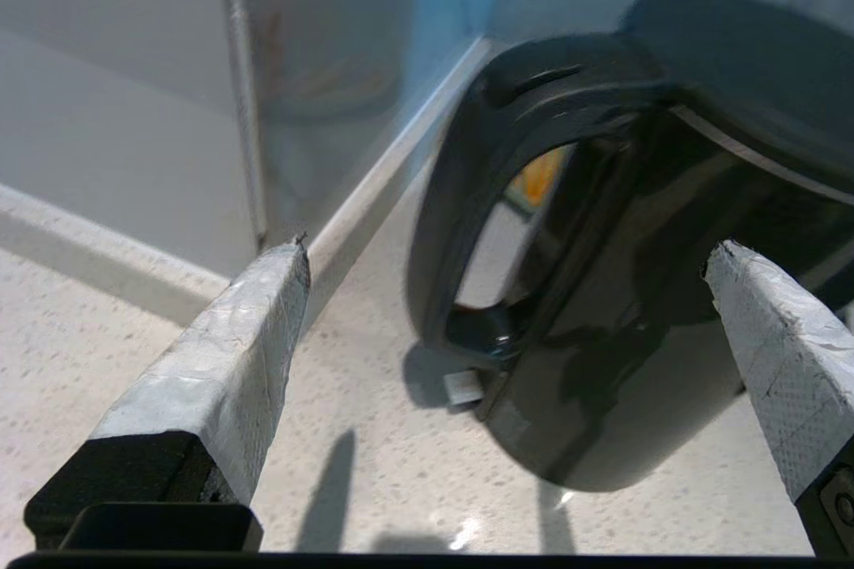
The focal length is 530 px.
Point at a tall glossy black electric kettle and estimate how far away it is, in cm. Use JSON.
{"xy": [759, 137], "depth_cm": 14.4}
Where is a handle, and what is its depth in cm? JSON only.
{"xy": [562, 92], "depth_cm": 14.4}
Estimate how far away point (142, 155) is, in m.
0.24
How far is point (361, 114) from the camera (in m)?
0.33
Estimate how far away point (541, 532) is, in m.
0.28
